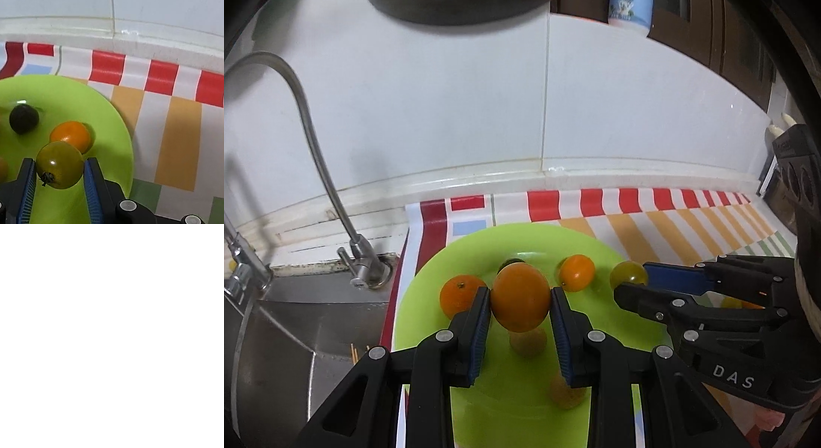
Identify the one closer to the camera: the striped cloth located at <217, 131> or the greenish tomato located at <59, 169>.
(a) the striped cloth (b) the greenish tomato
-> b
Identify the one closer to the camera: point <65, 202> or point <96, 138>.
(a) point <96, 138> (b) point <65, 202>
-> b
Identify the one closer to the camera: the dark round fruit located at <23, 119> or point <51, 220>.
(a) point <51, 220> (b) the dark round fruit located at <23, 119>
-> a
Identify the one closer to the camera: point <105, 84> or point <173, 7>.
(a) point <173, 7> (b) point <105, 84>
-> a
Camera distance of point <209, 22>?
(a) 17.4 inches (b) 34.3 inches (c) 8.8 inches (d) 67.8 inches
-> c
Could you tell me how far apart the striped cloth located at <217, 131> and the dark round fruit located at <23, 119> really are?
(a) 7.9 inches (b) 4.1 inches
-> a
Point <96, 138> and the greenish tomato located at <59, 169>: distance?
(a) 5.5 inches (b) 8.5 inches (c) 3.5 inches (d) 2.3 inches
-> c
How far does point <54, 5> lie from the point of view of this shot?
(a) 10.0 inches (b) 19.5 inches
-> a
